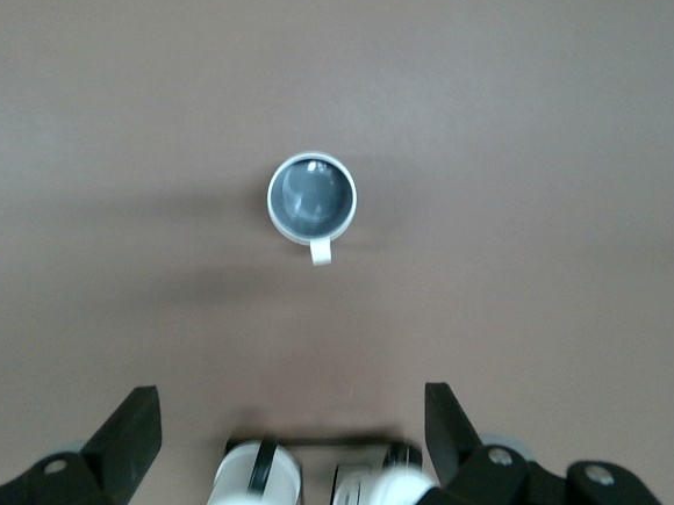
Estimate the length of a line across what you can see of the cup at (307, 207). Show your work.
Actual span ~ 9.2 cm
Endpoints: (291, 239), (333, 158)
Span in the image = sqrt((333 - 291)**2 + (239 - 158)**2) = 91 px
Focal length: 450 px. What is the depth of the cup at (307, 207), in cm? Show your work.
Depth = focal length * actual span / span in the image = 450 * 9.2 / 91 = 45.5 cm
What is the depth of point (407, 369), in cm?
54.6
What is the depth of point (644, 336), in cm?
53.3
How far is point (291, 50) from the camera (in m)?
0.484
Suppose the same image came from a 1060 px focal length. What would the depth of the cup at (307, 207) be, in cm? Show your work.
Depth = focal length * actual span / span in the image = 1060 * 9.2 / 91 = 107.2 cm
